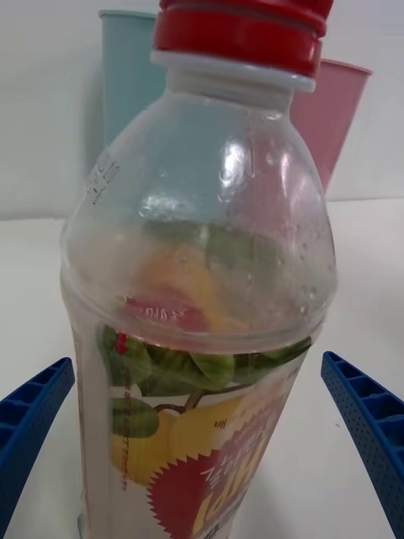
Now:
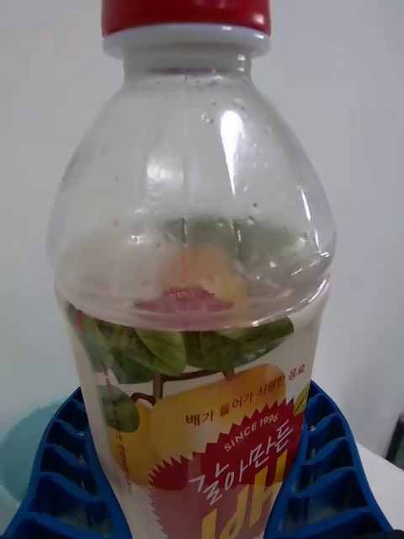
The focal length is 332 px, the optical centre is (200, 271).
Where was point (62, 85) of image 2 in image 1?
out of view
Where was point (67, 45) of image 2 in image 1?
out of view
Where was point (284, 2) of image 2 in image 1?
out of view
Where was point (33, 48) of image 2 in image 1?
out of view
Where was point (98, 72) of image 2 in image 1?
out of view
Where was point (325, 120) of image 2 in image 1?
out of view
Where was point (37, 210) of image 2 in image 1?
out of view
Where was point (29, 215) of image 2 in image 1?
out of view
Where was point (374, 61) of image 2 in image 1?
out of view
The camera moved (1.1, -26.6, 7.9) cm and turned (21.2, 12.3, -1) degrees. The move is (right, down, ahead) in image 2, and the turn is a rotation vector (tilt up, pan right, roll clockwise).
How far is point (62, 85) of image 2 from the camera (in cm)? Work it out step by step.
Match in image 1: out of view, so can't triangulate
Depth ≈ 27.7 cm
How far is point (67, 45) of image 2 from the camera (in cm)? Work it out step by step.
Match in image 1: out of view, so can't triangulate
Depth ≈ 27.1 cm
